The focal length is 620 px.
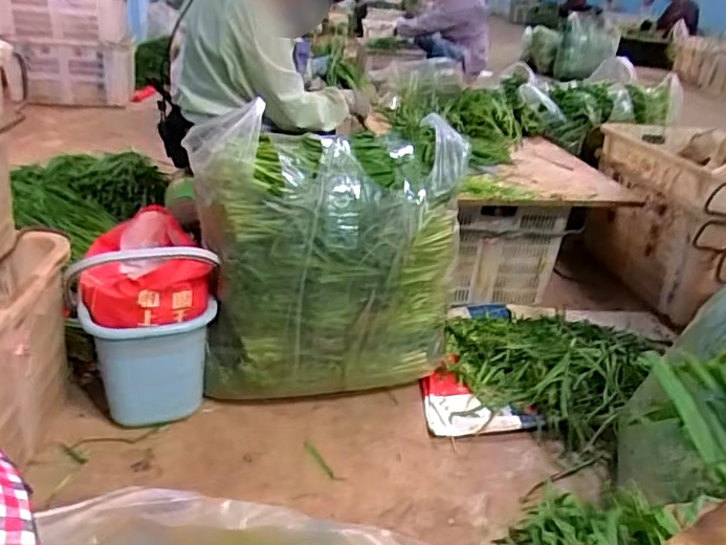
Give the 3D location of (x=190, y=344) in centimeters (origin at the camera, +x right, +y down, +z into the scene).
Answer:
(-33.8, 14.1, 122.5)

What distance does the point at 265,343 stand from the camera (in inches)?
50.23

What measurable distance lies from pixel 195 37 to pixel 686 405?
5.290ft

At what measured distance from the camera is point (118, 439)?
1.256 metres

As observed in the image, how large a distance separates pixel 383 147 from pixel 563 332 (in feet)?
2.132

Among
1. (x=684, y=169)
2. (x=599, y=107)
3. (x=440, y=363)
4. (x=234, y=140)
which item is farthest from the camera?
(x=599, y=107)

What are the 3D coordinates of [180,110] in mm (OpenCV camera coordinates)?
(-506, -451, 1742)

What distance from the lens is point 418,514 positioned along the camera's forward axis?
3.647 ft

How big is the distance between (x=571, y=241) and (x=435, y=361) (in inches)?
34.66

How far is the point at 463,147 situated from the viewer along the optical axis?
1.178 metres

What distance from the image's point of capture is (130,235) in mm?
1341

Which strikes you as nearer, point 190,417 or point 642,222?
point 190,417

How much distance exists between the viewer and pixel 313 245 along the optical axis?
1.156 meters

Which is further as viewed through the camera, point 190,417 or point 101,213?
point 101,213

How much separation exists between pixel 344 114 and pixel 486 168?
17.59 inches

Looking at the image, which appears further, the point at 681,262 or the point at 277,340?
the point at 681,262

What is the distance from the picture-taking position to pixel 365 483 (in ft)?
3.837

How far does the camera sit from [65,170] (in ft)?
6.459

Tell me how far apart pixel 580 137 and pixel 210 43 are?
1115 millimetres

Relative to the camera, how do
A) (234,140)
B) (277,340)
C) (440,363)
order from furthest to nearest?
(440,363), (277,340), (234,140)

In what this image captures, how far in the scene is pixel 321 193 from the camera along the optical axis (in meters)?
1.127

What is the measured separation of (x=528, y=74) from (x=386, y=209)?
1.147 m

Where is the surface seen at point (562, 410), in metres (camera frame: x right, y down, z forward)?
(0.425, 0.294, 1.303)
